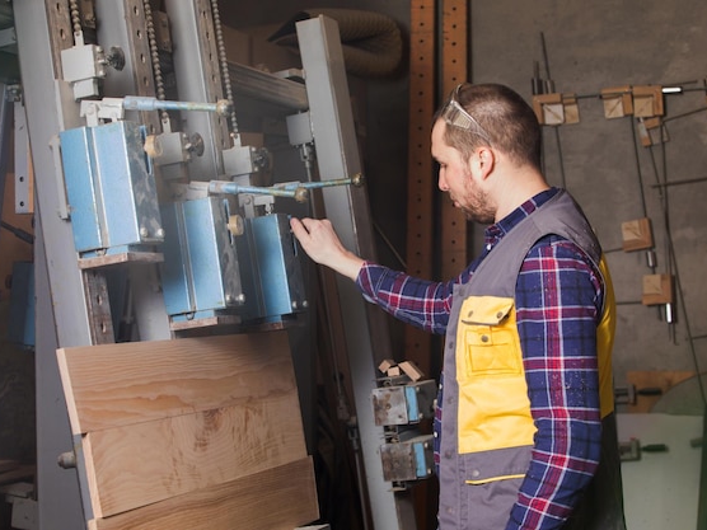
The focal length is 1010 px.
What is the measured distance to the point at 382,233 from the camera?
16.0 ft

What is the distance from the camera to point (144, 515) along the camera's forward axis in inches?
78.8

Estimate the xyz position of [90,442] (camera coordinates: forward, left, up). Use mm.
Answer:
(1897, 497, -337)

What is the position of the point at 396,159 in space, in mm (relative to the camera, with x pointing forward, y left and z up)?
(5163, -219, 542)

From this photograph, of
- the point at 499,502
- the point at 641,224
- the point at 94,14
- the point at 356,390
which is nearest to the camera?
the point at 499,502

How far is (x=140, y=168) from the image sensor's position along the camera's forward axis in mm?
1982

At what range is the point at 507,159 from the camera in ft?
6.65

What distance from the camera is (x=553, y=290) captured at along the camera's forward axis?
1846mm

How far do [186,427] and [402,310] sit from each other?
0.64 meters

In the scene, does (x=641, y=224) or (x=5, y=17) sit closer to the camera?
(x=5, y=17)

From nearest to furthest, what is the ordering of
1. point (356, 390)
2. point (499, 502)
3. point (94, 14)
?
1. point (499, 502)
2. point (94, 14)
3. point (356, 390)

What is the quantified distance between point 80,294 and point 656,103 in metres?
3.39

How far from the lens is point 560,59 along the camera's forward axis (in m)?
4.90

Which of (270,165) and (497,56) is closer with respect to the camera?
(270,165)

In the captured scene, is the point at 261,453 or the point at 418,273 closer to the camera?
the point at 261,453

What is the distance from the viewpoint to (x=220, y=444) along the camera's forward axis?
2.31 metres

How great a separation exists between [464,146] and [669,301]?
2.88 meters

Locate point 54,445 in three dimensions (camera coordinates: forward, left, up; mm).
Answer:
(2884, 862, -520)

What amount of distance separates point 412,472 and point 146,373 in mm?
990

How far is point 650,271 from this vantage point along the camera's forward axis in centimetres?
472

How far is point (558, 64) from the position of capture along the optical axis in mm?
4904

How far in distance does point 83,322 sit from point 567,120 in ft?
10.9

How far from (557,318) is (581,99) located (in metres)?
3.24
